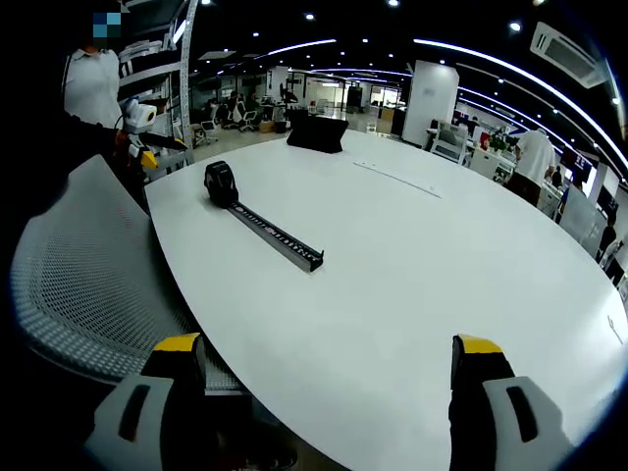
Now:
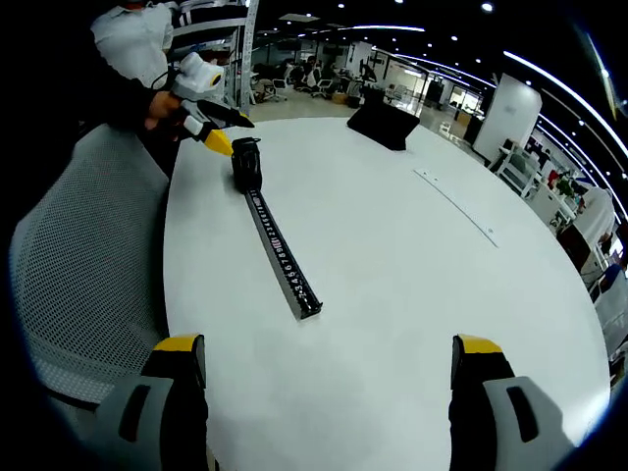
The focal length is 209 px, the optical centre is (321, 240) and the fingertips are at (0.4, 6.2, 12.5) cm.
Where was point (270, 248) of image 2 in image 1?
[265, 234]
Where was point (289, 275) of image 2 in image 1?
[290, 245]
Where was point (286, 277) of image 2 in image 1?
[288, 247]
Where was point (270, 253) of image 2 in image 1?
[267, 237]
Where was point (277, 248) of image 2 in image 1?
[272, 232]
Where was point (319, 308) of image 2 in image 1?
[321, 259]
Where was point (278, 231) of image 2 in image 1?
[267, 222]
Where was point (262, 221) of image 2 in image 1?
[250, 220]
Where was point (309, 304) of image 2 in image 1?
[313, 257]
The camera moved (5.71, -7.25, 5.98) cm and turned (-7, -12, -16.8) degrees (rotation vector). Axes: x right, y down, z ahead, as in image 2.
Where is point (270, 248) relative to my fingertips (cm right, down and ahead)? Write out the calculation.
Match in image 1: (265, 234)
Lens distortion: small
Without the rotation = (265, 234) rotated by (7, 12, 16.8) degrees = (317, 200)
Parallax in y = 200 - 248 = -48 px
Pixels from centre = 200 - 240 = -40 px
Depth = (focal length * move down - pixels from centre * move ahead) / parallax = (209 * (-7.25) - (-40) * 5.98) / (-48) = (-1515.25 - (-239.2)) / (-48) = -1276.05 / (-48) = 26.6 cm
Right of the camera: about -6.7 cm
Down from the camera: about 1.1 cm
Offset = (right, down, depth) - fingertips = (-6.7, 1.1, 26.6) - (0.4, 6.2, 12.5) = (-7.1, -5.1, 14.1) cm
Between the fingers? no
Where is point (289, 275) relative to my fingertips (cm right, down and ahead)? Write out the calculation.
Match in image 1: (290, 245)
Lens distortion: small
Without the rotation = (290, 245) rotated by (7, 12, 16.8) degrees = (337, 217)
Parallax in y = 217 - 275 = -58 px
Pixels from centre = 217 - 240 = -23 px
Depth = (focal length * move down - pixels from centre * move ahead) / parallax = (209 * (-7.25) - (-23) * 5.98) / (-58) = (-1515.25 - (-137.54)) / (-58) = -1377.71 / (-58) = 23.8 cm
Right of the camera = (x - centre x) * depth / focal length = (289 - 321) * 23.8 / 209 = -3.6 cm
Down from the camera = (y - centre y) * depth / focal length = (275 - 240) * 23.8 / 209 = 4.0 cm
Offset = (right, down, depth) - fingertips = (-3.6, 4.0, 23.8) - (0.4, 6.2, 12.5) = (-4.0, -2.2, 11.3) cm
Between the fingers? no
